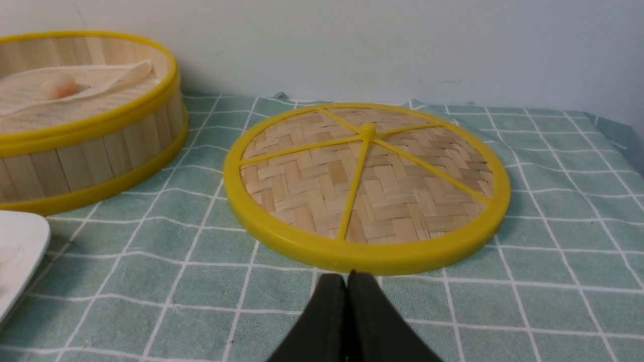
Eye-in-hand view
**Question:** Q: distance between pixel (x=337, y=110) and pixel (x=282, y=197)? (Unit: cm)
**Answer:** 16.3 cm

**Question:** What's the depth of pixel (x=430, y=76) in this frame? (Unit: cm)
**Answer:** 54.8 cm

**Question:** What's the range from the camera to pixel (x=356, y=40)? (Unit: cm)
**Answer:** 52.6 cm

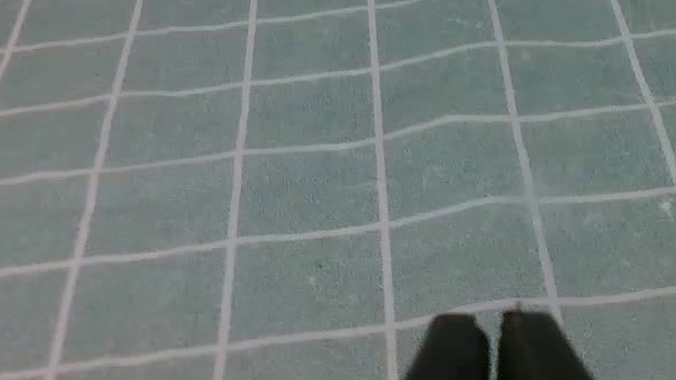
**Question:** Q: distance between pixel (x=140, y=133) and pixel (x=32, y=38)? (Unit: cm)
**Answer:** 8.4 cm

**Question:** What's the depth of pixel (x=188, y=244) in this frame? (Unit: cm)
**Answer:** 32.8 cm

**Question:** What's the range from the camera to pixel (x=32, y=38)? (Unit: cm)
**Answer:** 42.3 cm

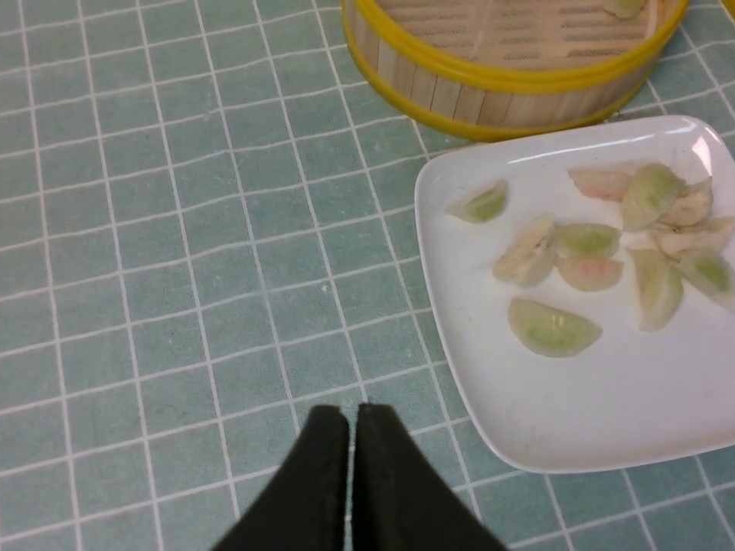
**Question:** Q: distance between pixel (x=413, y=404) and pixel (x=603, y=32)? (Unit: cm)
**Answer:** 32.3 cm

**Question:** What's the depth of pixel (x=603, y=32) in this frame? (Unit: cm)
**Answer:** 54.3 cm

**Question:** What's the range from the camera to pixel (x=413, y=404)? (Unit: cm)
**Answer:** 44.9 cm

